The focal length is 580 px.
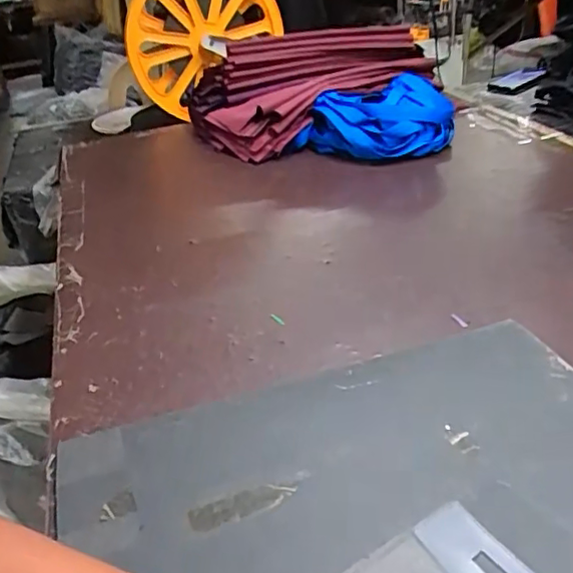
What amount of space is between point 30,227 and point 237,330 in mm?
903

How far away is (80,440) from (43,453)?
59.1 centimetres

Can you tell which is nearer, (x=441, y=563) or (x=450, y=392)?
(x=441, y=563)

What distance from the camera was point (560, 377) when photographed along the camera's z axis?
1.813 ft

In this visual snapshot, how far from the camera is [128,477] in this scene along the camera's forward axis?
19.20 inches

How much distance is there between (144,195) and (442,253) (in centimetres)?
60.0

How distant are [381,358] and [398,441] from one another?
11.4 cm

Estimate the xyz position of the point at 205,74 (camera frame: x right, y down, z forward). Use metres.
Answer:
(-0.176, -0.462, 1.264)

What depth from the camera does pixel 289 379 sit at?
58.5 centimetres

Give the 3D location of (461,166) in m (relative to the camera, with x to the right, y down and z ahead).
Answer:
(0.312, -0.214, 1.036)

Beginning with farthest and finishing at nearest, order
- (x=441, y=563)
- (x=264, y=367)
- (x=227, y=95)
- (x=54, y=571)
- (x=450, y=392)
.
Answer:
1. (x=227, y=95)
2. (x=264, y=367)
3. (x=450, y=392)
4. (x=441, y=563)
5. (x=54, y=571)

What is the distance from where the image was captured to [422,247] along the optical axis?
774 mm

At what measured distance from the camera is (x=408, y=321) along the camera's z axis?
2.136 ft

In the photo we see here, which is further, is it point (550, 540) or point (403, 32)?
point (403, 32)

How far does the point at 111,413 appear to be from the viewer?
1.843 ft

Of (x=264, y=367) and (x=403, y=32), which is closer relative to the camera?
(x=264, y=367)

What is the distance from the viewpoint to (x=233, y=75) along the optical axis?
49.40 inches

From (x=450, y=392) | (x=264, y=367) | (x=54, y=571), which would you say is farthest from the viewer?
(x=264, y=367)

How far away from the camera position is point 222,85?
4.070ft

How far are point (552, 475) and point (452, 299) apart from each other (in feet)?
0.84

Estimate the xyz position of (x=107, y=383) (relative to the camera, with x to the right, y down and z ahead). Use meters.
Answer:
(-0.185, 0.100, 0.599)

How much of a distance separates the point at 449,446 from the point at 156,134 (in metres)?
1.10

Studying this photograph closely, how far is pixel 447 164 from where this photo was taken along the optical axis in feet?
3.53
